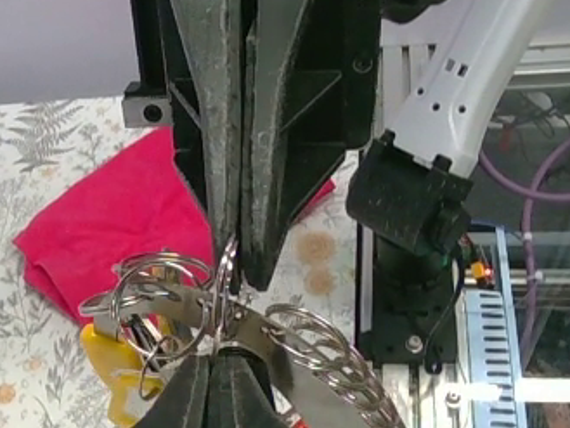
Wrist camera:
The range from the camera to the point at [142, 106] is 21 cm.
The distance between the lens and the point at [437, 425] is 53 cm.
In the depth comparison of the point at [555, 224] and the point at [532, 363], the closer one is the point at [532, 363].
